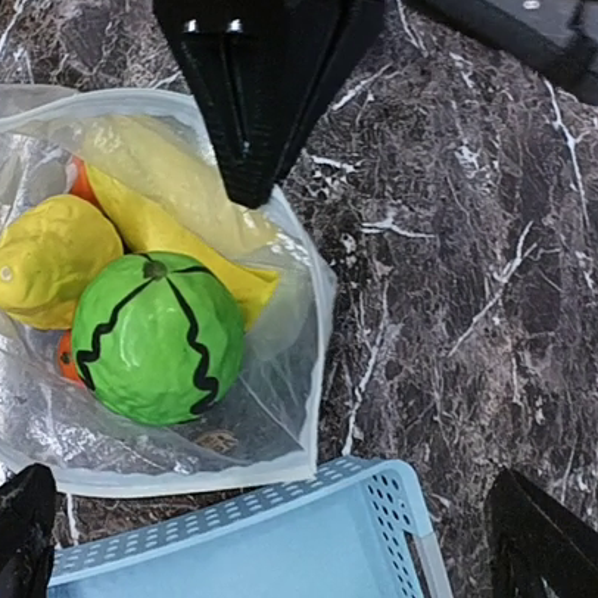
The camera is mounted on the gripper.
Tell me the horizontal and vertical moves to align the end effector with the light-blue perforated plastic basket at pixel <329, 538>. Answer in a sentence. Go 46 mm to the right and 276 mm down.
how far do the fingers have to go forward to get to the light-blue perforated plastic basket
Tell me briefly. Close to 161 mm.
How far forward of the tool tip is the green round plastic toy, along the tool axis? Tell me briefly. Looks like 97 mm.
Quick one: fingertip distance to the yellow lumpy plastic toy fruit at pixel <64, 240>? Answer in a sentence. The fingertips are 170 mm from the yellow lumpy plastic toy fruit at pixel <64, 240>.
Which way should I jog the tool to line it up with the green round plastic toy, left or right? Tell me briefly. Left, no doubt.
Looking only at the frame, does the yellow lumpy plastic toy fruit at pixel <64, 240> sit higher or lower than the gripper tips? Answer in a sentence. The yellow lumpy plastic toy fruit at pixel <64, 240> is higher in the frame.
